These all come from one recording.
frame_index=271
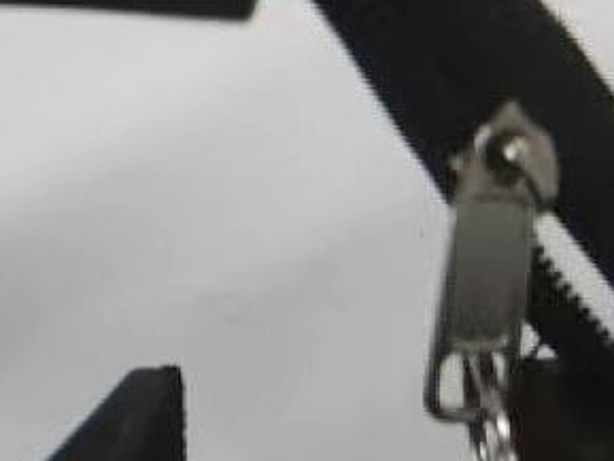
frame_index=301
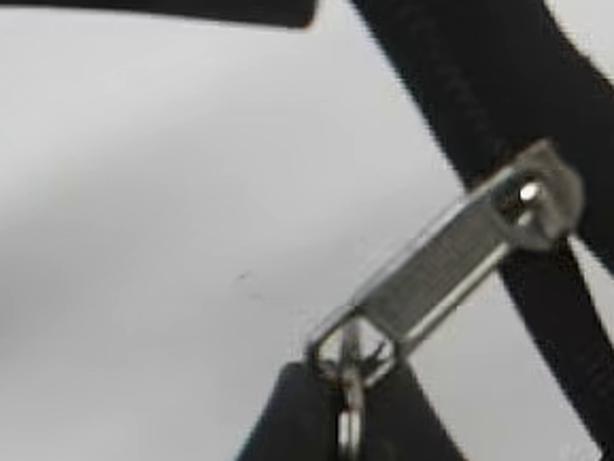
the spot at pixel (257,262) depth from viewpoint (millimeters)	400
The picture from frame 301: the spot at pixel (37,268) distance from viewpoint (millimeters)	417
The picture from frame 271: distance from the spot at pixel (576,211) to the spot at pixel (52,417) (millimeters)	295
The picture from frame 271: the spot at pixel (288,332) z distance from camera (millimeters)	377
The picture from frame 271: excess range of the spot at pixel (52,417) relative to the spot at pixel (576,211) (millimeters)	261
